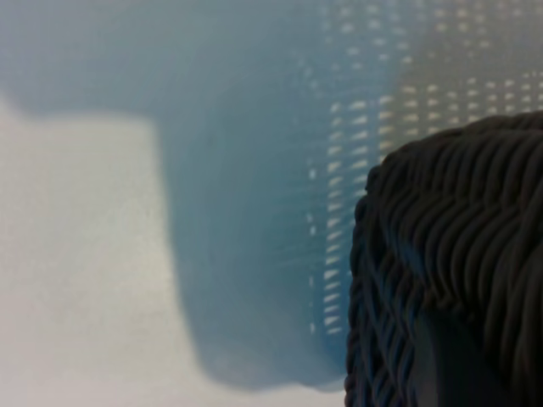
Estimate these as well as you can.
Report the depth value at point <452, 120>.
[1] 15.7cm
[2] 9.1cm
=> [1]
